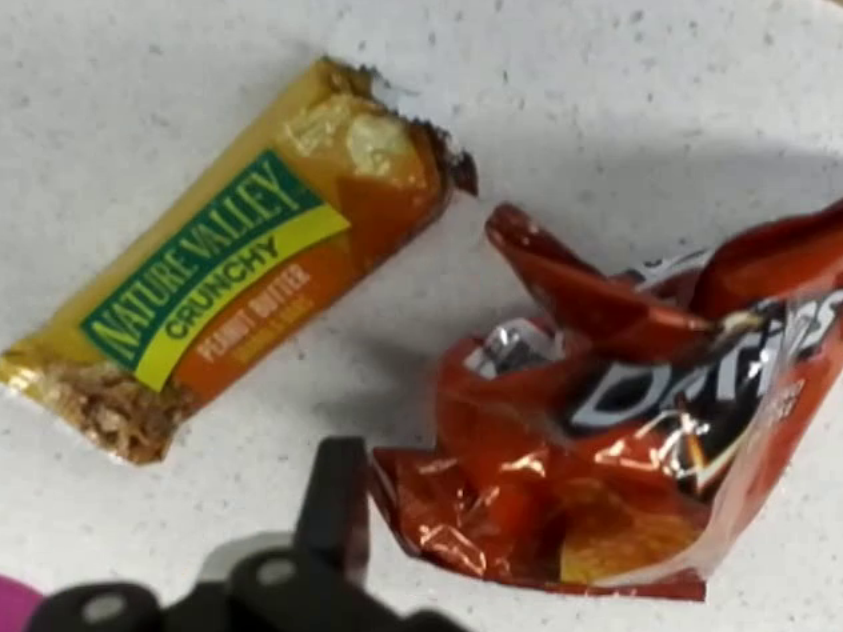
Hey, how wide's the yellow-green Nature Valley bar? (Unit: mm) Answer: 41 mm wide.
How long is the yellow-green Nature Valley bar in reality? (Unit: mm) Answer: My estimate is 113 mm.
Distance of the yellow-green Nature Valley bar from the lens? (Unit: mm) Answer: Approximately 227 mm.
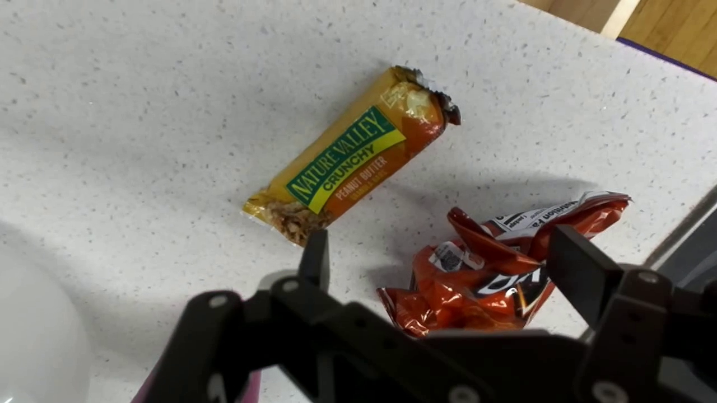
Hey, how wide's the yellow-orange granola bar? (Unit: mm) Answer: 42 mm wide.
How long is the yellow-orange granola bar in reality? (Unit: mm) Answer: My estimate is 117 mm.
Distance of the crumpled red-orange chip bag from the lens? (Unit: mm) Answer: Approximately 218 mm.
